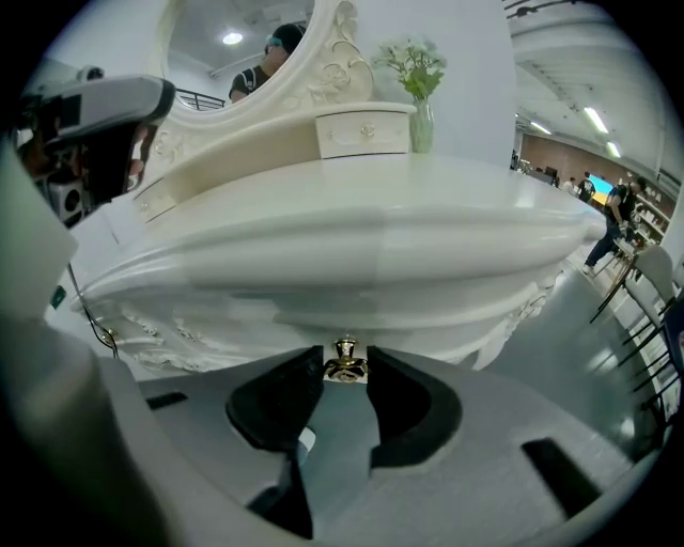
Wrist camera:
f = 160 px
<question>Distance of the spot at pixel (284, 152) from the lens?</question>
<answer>28.0 cm</answer>
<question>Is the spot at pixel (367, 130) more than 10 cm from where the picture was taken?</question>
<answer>Yes</answer>
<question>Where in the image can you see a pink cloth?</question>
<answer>There isn't a pink cloth in this view.</answer>
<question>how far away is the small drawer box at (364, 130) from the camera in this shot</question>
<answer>22.9 cm</answer>
